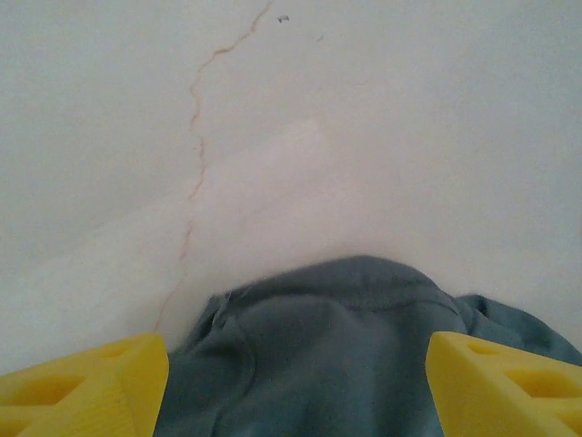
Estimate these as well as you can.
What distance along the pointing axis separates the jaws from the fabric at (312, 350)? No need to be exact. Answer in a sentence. In the gripper's forward direction, the gap from the tips to the fabric at (312, 350) measures 4 cm.
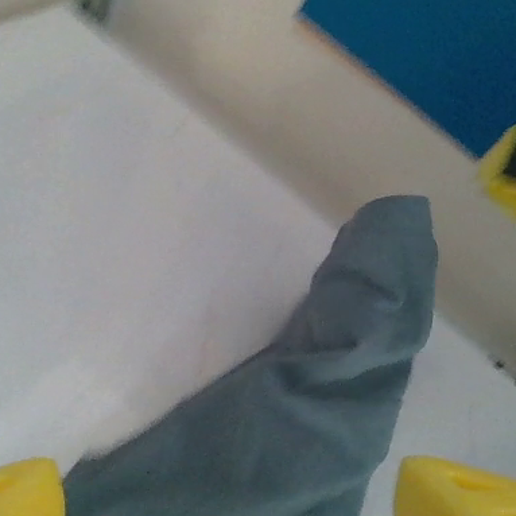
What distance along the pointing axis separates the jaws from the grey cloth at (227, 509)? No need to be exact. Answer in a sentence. In the gripper's forward direction, the gap from the tips to the grey cloth at (227, 509) measures 18 cm.
